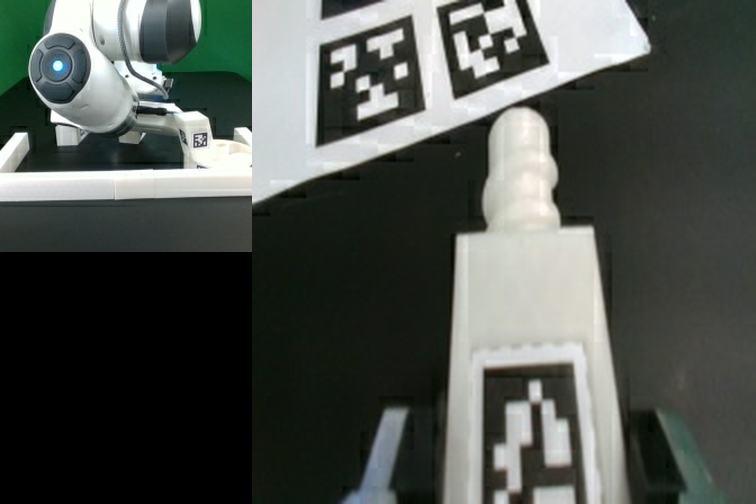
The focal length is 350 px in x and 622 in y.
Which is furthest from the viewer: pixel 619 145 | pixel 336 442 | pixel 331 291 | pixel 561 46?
pixel 561 46

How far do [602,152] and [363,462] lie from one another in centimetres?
11.1

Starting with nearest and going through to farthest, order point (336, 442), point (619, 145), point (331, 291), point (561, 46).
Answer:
point (336, 442), point (331, 291), point (619, 145), point (561, 46)

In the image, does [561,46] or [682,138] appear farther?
[561,46]

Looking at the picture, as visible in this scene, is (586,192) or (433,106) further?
(433,106)

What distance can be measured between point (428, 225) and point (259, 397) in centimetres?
6.3

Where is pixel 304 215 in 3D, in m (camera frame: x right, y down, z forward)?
(-0.081, -0.007, 0.142)

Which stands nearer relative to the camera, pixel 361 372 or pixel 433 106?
pixel 361 372

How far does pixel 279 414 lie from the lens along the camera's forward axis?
0.112 meters

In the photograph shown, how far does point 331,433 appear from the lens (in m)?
0.109

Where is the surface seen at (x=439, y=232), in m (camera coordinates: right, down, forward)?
(-0.026, -0.003, 0.137)

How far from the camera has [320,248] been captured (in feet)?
0.446

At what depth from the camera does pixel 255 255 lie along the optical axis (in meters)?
0.136

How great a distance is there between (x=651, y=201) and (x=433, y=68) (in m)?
0.107

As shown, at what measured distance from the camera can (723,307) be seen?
12.2 centimetres

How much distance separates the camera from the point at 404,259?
133mm

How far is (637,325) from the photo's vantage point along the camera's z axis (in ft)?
0.394

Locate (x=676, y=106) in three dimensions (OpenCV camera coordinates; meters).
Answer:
(0.076, -0.036, 0.161)

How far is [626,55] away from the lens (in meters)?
0.176

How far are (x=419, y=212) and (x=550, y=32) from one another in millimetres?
90

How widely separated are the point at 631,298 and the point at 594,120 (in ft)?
0.179

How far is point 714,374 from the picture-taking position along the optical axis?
11.3 cm

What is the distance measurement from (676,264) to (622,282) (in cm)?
2.0
